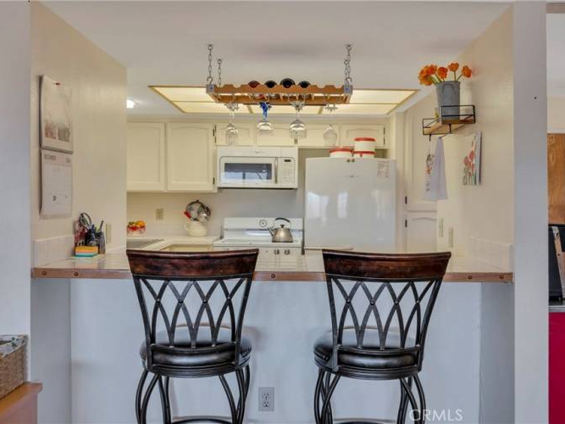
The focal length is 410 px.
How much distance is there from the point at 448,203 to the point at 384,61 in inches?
35.1

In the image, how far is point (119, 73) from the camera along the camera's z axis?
94.1 inches

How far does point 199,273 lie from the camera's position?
1.32 metres

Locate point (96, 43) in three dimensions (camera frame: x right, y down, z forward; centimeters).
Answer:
(-97, -87, 207)

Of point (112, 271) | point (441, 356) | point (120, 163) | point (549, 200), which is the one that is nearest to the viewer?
point (112, 271)

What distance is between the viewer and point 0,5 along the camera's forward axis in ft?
5.19

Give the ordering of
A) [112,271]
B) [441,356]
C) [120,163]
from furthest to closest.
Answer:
[120,163] → [441,356] → [112,271]

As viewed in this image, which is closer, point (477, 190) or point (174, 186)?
point (477, 190)

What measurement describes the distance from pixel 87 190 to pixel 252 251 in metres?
1.17

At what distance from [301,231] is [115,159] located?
6.80ft

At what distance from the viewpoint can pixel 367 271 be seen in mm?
1324

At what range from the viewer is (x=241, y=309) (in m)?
1.39

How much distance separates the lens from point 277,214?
4161 mm

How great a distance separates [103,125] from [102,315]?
41.2 inches

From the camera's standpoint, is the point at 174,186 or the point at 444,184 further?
the point at 174,186

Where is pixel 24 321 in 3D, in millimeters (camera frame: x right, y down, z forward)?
(-1053, 448, 1619)

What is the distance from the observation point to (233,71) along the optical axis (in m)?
2.50

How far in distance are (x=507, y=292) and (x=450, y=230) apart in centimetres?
69

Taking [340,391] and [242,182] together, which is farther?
[242,182]

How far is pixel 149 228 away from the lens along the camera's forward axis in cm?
411

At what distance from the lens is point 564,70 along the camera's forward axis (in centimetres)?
280

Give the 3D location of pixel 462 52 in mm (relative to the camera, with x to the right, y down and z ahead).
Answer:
(952, -848, 2187)

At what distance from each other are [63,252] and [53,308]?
0.25m
